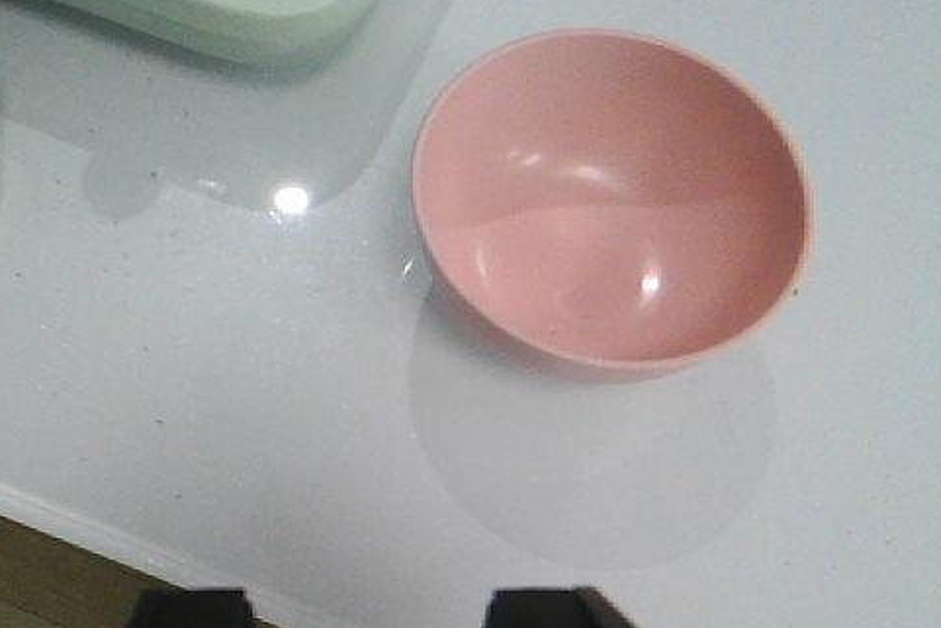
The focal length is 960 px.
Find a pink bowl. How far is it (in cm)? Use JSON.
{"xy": [613, 208], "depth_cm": 37.9}
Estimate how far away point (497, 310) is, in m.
0.364
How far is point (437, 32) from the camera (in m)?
0.422
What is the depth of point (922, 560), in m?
0.342
